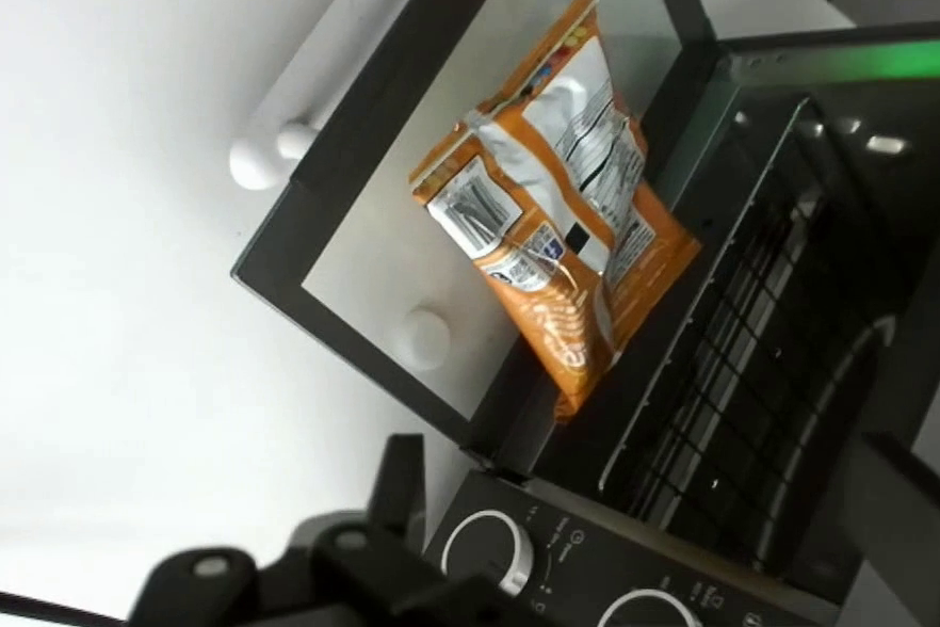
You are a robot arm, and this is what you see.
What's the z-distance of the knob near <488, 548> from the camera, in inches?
13.8 in.
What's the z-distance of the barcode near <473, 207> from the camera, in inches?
12.2 in.
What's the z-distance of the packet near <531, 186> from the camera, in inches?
12.7 in.
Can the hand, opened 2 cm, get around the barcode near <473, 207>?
No.
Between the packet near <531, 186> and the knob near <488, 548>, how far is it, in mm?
160 mm.
